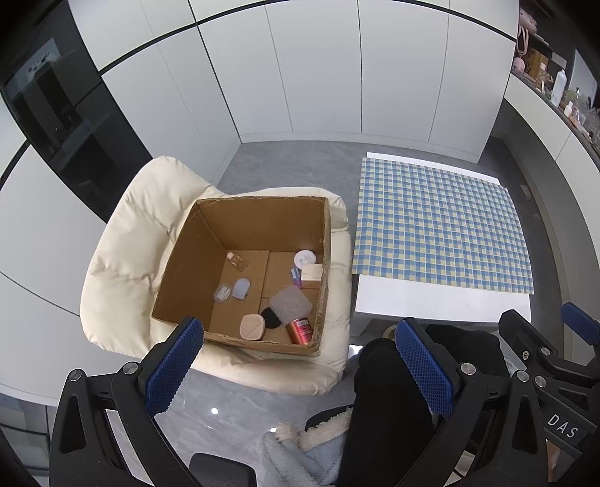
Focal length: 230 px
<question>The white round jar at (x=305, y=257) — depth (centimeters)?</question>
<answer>60.1 cm.</answer>
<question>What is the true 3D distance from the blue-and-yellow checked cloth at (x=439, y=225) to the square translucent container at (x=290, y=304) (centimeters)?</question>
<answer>46.3 cm.</answer>
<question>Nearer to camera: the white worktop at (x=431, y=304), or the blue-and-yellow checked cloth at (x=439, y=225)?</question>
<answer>The white worktop.</answer>
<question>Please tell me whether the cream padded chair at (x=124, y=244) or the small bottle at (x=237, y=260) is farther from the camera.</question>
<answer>The small bottle.</answer>
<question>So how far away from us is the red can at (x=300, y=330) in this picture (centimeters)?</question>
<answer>47.9 cm.</answer>
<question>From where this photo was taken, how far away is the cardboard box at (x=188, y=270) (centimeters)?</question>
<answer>47.4 cm.</answer>
